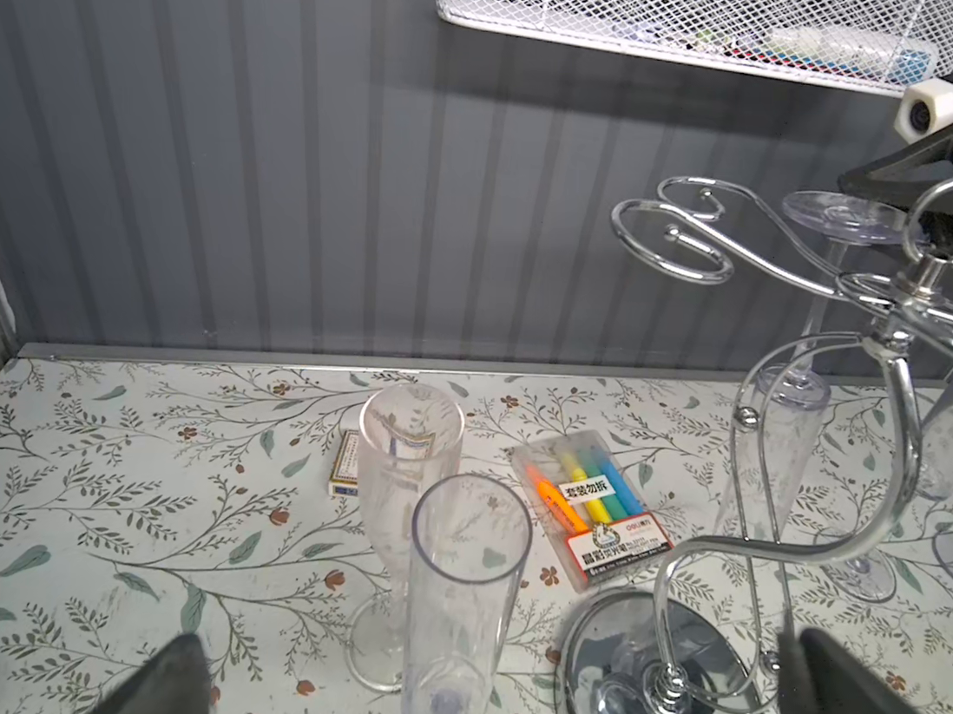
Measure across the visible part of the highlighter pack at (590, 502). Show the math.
Actual span ≈ 13.5 cm
Edge pixels: (558, 437), (624, 569)
Span in pixels = √((624 − 558)² + (569 − 437)²) = 148 px
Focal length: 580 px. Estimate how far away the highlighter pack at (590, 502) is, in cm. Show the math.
Distance from the camera = focal length × actual span / span in pixels = 580 × 13.5 / 148 = 52.9 cm
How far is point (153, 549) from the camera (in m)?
0.448
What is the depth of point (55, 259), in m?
0.577
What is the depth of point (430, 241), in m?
0.615
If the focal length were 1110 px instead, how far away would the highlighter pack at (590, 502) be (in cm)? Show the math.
Distance from the camera = focal length × actual span / span in pixels = 1110 × 13.5 / 148 = 101.2 cm
